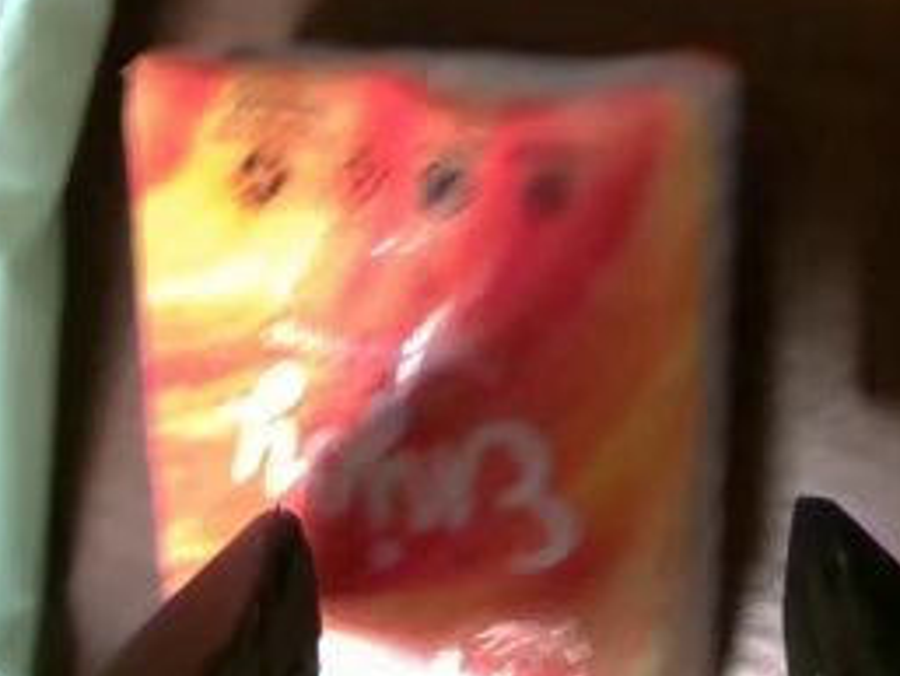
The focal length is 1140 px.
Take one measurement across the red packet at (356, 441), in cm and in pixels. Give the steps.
True span ≈ 5.1 cm
Edges: (152, 441), (719, 441)
Span in the image = 719 - 152 = 567 px
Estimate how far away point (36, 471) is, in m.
0.136
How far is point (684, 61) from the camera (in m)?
0.111
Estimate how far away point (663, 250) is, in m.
0.091
